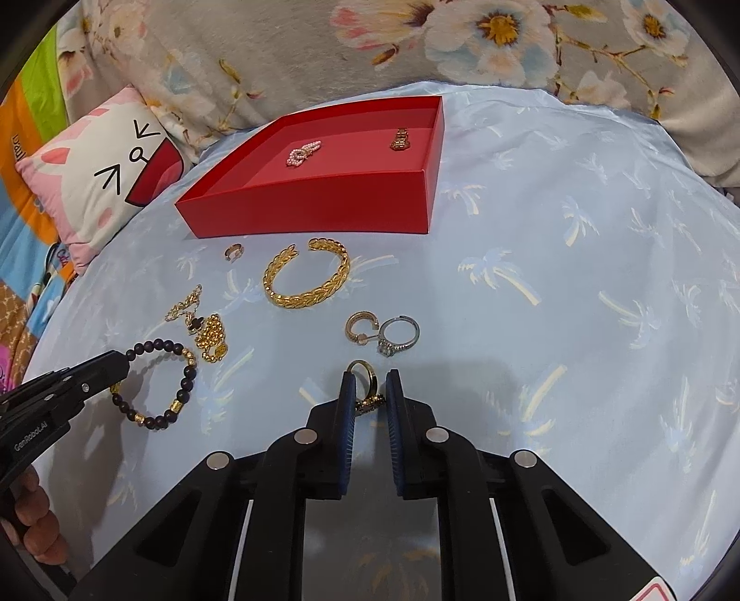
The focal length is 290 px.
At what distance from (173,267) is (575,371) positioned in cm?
33.5

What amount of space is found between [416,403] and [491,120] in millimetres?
368

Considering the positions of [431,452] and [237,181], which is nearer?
[431,452]

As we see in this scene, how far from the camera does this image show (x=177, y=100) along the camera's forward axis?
390 millimetres

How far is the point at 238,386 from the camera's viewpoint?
144 mm

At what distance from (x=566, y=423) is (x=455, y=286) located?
97mm

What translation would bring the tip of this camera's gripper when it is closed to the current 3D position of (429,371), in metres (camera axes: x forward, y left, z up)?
(0.002, -0.026, 0.008)

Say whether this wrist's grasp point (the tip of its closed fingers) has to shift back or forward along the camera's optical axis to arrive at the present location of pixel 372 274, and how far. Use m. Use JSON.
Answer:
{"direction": "forward", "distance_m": 0.048}

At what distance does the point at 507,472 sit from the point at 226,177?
0.36m

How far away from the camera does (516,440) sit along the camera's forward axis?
4.03 inches

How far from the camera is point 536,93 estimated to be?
319mm

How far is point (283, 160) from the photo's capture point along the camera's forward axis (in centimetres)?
33.9

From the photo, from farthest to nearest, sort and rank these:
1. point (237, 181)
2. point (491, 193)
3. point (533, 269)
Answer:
1. point (237, 181)
2. point (491, 193)
3. point (533, 269)

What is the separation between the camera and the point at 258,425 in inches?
5.03

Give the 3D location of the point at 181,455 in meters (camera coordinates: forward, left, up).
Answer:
(0.120, 0.107, -0.082)

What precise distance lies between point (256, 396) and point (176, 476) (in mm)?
72

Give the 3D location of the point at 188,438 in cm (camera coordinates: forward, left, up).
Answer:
(12.6, 10.3, -7.2)

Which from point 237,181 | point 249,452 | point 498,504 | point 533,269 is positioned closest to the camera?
point 498,504

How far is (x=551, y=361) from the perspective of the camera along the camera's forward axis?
0.12m

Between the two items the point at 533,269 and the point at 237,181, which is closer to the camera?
the point at 533,269

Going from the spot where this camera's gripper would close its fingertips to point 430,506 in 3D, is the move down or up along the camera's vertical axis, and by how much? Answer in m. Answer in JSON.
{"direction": "down", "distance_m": 0.042}

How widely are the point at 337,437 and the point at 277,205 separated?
182mm

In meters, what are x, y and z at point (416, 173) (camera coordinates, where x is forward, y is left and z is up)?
(0.156, -0.026, 0.082)

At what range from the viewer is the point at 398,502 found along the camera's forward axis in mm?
97

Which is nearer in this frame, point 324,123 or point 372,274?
point 372,274

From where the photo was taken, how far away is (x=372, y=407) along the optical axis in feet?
0.41

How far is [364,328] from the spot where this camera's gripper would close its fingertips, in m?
0.04
